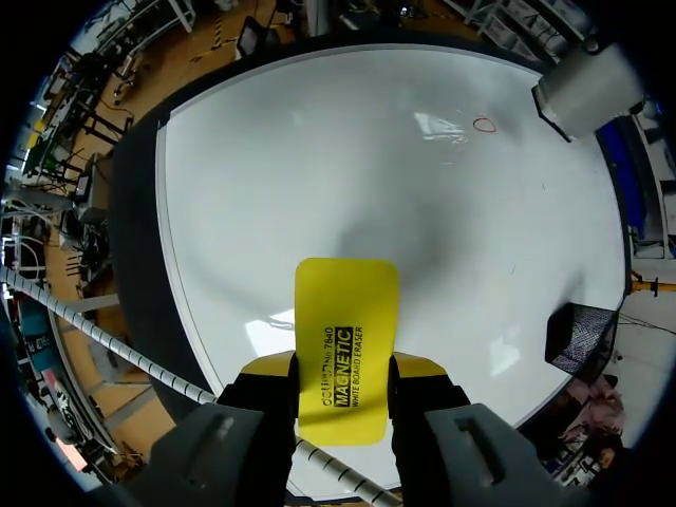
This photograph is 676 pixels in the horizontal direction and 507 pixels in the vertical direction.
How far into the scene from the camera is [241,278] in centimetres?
18.0

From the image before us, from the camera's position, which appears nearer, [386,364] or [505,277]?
[386,364]

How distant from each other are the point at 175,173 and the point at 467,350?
358 millimetres

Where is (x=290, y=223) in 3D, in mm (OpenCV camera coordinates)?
(-44, -30, 181)

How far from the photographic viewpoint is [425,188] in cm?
18.5

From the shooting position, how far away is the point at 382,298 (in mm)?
96

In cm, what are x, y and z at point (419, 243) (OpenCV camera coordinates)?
(6.6, -1.3, 18.4)

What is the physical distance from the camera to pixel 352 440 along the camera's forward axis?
0.091 meters

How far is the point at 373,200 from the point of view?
183mm

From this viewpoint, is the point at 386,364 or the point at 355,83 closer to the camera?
the point at 386,364

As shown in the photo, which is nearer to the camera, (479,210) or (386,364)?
(386,364)

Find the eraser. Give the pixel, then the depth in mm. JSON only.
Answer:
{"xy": [346, 327], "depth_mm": 94}

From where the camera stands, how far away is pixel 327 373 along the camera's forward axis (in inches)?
3.64

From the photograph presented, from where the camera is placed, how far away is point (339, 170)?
7.19 inches

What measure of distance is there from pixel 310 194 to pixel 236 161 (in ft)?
0.274

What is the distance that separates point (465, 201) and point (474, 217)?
0.018 m

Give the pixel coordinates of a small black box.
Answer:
[577,334]

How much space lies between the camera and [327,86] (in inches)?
7.18

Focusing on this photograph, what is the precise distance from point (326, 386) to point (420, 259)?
13.3cm
